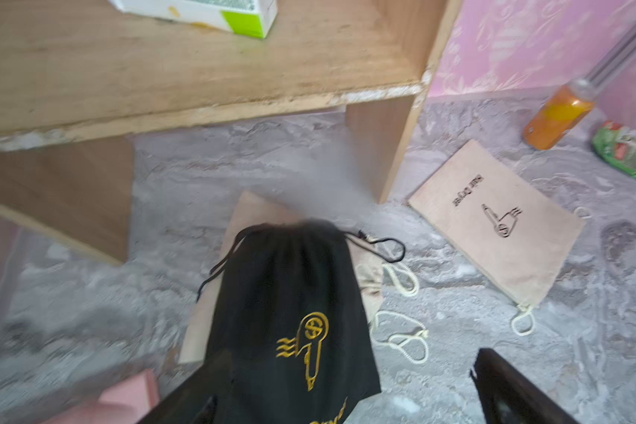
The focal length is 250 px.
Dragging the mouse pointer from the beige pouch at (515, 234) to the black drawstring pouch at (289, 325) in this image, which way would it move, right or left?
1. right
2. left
2.

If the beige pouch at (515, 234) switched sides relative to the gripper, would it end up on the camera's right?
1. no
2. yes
1.

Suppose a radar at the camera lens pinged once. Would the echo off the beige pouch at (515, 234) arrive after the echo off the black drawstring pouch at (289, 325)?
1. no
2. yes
2.

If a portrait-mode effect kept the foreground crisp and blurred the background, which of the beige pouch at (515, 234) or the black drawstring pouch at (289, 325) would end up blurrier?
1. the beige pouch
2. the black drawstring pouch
1.

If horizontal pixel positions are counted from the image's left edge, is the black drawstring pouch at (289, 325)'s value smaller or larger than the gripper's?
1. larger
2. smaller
2.

